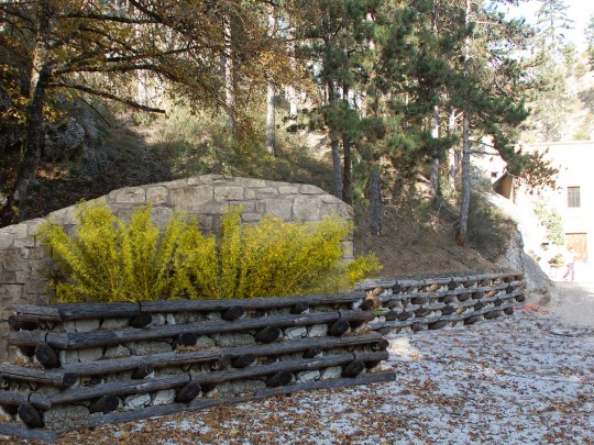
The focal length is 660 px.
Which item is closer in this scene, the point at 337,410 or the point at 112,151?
the point at 337,410

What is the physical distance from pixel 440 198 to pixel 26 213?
16235 mm

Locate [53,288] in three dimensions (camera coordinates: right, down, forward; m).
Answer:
(-2.45, 0.66, 6.55)

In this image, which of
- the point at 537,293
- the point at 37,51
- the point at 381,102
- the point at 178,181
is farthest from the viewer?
the point at 537,293

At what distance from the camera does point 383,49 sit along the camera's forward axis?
17.6 meters

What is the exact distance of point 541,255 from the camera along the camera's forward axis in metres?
36.1

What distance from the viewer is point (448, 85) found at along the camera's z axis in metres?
21.1

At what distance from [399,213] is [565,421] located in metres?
18.3

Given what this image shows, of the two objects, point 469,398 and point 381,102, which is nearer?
point 469,398

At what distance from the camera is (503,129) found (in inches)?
1128

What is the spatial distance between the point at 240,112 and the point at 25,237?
7576 mm

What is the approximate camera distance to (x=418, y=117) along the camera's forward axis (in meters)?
19.8

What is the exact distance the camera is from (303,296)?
7.28m

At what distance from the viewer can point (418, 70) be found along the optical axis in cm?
1880

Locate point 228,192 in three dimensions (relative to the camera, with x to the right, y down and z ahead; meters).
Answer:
(-0.78, -0.34, 7.44)

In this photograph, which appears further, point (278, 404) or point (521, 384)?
point (521, 384)

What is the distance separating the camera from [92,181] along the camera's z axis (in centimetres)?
1616

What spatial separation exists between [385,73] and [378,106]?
1.18 m

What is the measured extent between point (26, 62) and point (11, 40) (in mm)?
2300

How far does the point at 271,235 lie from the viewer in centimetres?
729

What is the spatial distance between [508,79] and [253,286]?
20860 mm

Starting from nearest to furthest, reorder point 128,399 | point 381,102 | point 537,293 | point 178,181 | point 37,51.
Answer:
point 128,399 < point 178,181 < point 37,51 < point 381,102 < point 537,293

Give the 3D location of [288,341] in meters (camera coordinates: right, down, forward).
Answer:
(-0.09, 1.28, 7.11)
